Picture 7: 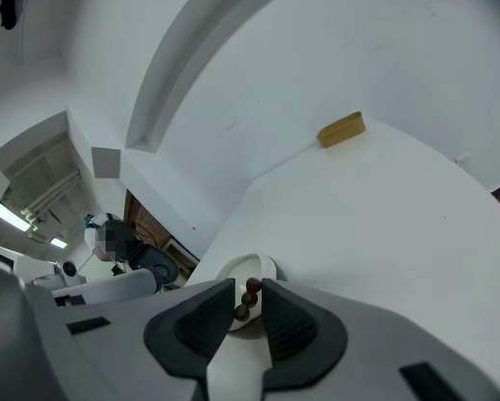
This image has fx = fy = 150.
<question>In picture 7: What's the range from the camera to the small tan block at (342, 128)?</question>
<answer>391 mm</answer>
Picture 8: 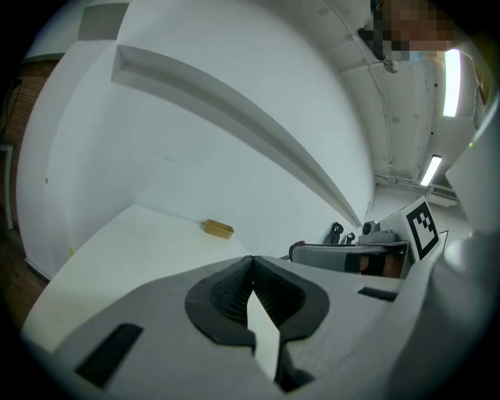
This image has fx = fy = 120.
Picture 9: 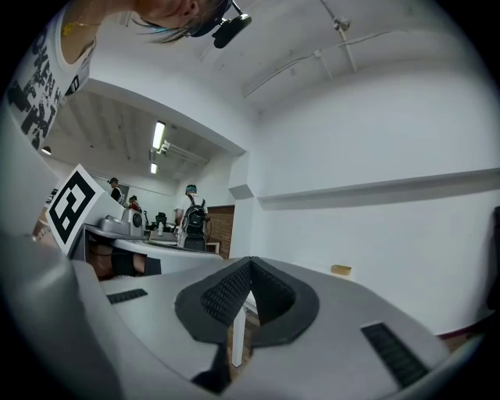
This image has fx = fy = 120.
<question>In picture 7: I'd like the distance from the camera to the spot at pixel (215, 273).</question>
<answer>345 mm</answer>
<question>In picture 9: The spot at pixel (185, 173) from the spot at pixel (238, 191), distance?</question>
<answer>4326 mm</answer>
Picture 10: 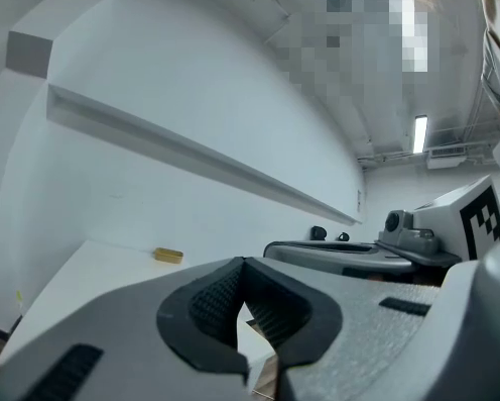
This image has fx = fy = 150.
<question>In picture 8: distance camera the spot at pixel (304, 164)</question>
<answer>1025 mm</answer>
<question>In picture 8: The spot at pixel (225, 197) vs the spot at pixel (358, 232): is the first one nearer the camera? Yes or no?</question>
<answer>Yes</answer>
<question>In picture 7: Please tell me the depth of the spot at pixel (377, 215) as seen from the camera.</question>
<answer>179 mm</answer>
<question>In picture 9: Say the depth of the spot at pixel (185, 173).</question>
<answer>4819 mm</answer>
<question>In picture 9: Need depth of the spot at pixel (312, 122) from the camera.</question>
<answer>1202 mm</answer>
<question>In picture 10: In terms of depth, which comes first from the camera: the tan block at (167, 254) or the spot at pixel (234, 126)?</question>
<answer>The tan block at (167, 254)</answer>
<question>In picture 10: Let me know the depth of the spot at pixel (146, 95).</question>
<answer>638 mm</answer>
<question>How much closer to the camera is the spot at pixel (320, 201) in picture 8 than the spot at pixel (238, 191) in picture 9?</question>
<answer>357 mm</answer>
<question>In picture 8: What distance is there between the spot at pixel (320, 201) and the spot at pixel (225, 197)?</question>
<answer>1154 mm</answer>
